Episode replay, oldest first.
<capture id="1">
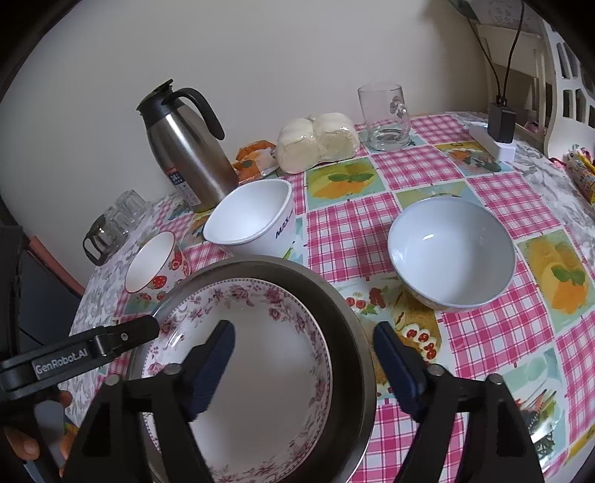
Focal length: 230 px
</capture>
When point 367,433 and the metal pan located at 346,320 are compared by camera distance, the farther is the metal pan located at 346,320.
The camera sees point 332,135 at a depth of 329 millimeters.
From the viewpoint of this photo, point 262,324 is 188 millimeters away.
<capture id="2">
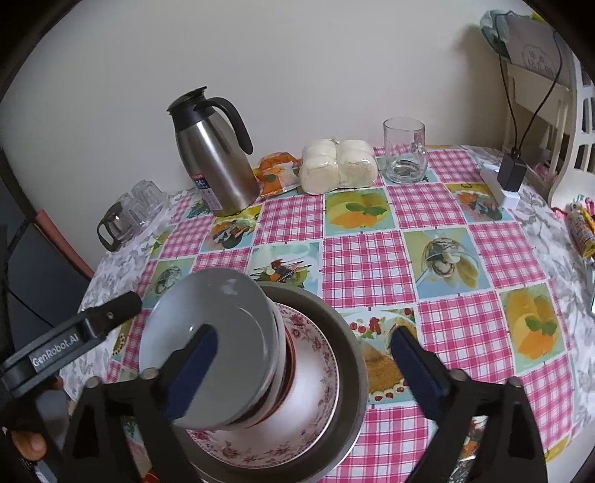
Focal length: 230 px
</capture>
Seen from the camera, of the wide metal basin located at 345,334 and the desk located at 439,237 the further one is the desk.
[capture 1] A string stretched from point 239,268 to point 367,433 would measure 167 millimeters.
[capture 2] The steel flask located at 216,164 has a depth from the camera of 381 millimeters.
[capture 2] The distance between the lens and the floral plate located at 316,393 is 189 millimeters.
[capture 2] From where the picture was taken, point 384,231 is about 333 millimeters away.
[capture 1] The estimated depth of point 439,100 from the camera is 403 millimeters.
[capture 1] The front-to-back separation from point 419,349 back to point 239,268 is 41 millimeters.
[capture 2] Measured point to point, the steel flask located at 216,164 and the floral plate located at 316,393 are 404 millimeters apart.
